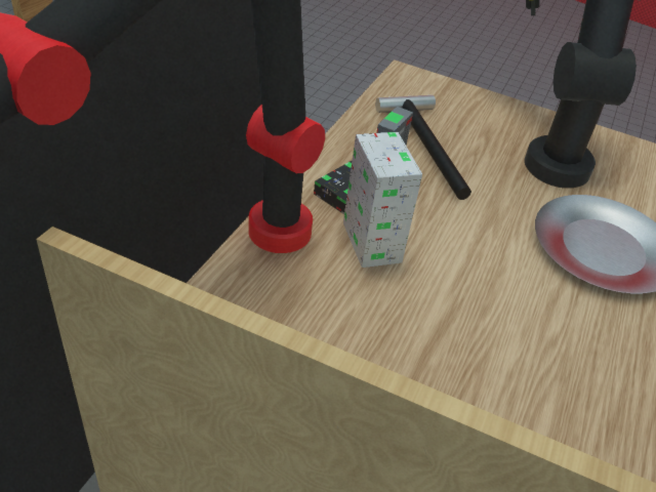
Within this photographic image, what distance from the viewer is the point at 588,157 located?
3.826 feet

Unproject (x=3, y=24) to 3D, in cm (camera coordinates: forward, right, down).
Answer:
(57.3, -26.2, -17.9)

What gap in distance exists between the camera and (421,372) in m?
0.84

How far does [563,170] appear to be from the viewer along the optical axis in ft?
3.71

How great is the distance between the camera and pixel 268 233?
0.95m

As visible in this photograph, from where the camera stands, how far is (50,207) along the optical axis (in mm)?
1056

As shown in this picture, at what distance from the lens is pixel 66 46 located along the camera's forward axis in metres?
0.56

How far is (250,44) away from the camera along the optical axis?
1445 mm

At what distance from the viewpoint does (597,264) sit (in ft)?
3.31

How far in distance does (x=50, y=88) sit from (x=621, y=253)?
82.6cm

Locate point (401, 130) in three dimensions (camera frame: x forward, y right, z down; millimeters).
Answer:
(1097, 117, -184)

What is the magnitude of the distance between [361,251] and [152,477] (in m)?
0.39

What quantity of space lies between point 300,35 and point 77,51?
268 millimetres

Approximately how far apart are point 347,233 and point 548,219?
321 millimetres

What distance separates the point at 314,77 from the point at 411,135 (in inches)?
67.40

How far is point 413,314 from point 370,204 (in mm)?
155

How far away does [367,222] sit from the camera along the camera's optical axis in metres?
0.92

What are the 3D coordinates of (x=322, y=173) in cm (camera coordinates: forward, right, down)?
(111.6, -0.9, -11.6)
